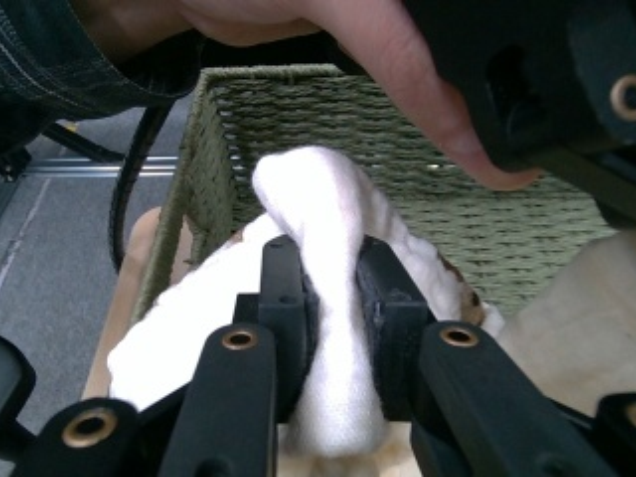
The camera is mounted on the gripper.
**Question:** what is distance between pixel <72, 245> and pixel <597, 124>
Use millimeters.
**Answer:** about 1276 mm

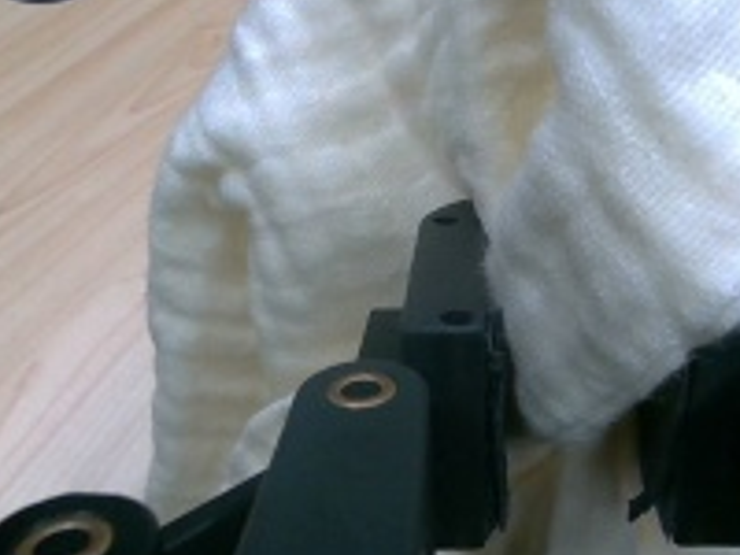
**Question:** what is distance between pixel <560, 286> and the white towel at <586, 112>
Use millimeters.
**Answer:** about 18 mm

